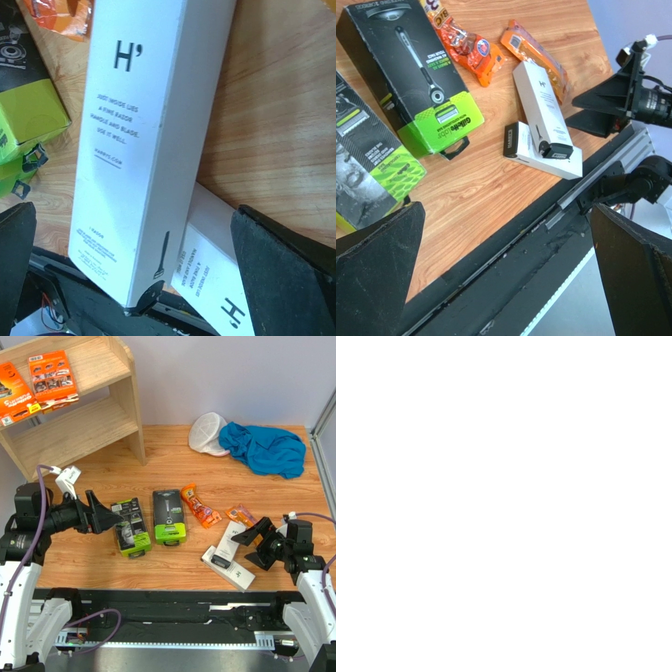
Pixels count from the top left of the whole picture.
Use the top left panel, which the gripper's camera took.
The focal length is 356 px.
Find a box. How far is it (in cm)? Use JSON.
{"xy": [149, 125], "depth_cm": 15.0}
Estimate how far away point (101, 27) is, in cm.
16.3
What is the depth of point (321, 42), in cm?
13.3
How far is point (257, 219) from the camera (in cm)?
11.6
